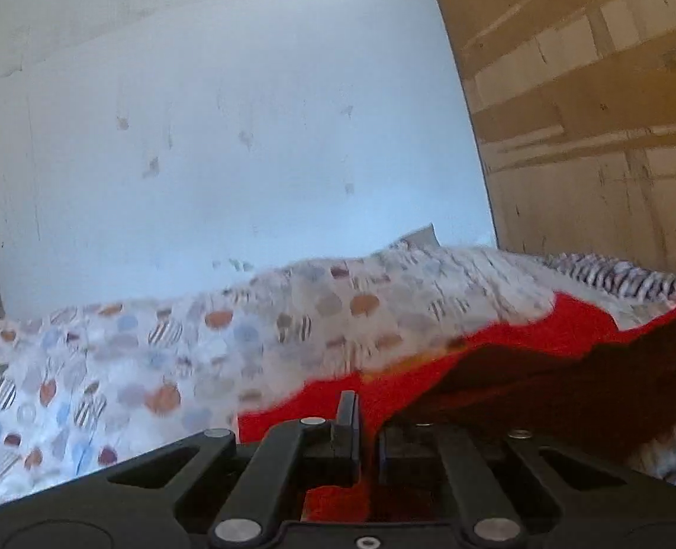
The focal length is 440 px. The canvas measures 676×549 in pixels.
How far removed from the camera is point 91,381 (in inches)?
27.25

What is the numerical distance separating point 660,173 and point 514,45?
75.5 centimetres

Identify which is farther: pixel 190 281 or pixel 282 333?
pixel 190 281

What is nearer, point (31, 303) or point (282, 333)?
point (282, 333)

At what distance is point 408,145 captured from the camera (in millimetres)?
1845

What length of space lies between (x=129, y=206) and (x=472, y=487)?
1886 mm

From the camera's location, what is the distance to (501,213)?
1.817 metres

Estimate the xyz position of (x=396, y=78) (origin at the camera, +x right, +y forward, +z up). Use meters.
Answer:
(0.245, 1.811, 0.868)

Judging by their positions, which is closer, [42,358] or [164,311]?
[42,358]

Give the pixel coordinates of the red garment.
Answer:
(571, 356)

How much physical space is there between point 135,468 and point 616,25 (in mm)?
1323

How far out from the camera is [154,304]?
3.256ft

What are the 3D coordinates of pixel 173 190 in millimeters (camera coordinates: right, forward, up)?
(-681, 1721, 351)

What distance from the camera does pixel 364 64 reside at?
5.869ft

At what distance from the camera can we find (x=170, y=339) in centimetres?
86.8

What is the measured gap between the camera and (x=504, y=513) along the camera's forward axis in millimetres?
61

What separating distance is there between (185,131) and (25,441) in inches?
55.17

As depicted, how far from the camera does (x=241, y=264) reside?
1789 mm

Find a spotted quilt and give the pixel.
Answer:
(157, 350)
